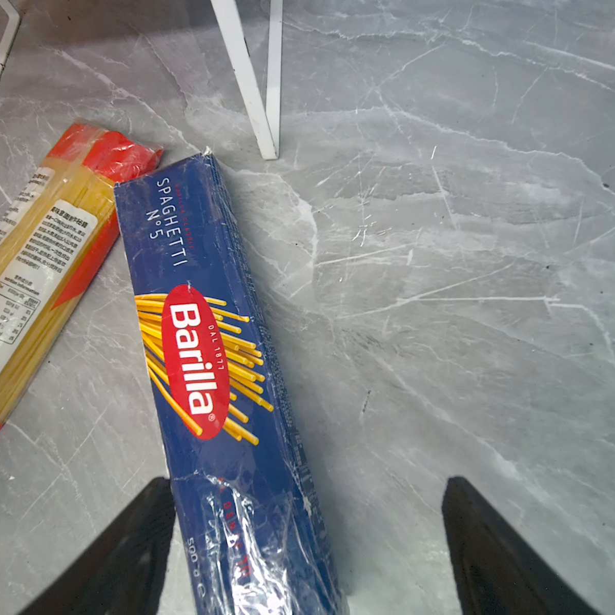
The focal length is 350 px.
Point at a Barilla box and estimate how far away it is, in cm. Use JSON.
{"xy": [254, 539], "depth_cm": 15.6}
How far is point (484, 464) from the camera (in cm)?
19.3
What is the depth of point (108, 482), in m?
0.212
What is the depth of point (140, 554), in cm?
7.5
